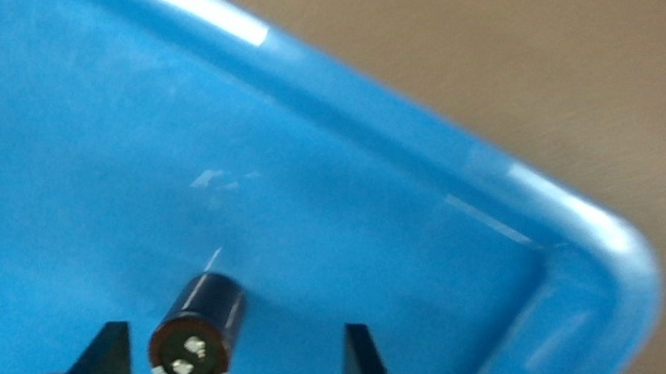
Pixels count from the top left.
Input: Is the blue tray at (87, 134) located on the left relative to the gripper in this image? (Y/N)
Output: Y
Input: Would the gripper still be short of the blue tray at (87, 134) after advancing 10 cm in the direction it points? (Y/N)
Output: N
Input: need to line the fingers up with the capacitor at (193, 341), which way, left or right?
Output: left
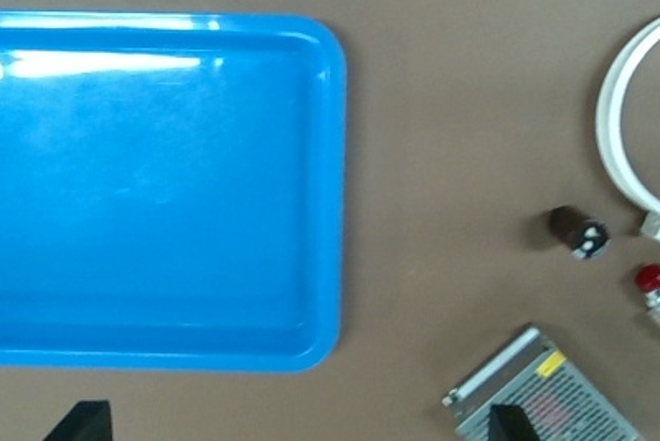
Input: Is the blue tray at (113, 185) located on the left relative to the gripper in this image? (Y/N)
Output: Y
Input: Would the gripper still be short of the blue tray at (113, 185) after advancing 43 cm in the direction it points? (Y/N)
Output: N
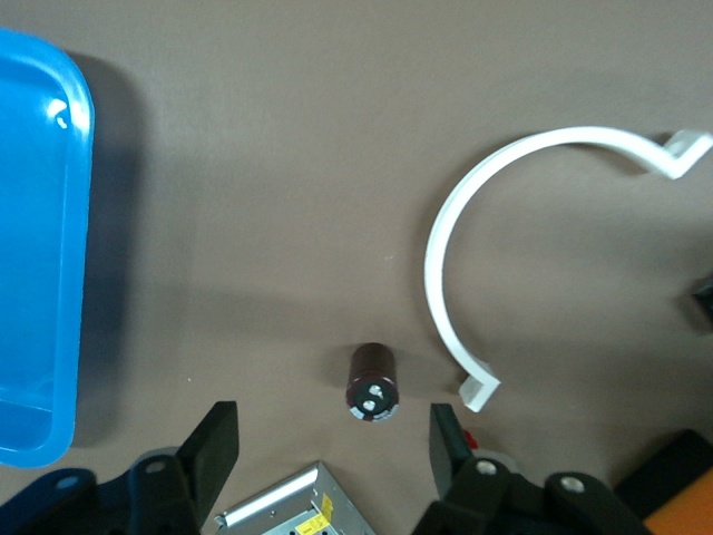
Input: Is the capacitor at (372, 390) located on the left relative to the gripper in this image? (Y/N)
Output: N
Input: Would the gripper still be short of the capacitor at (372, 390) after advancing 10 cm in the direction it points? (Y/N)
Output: N
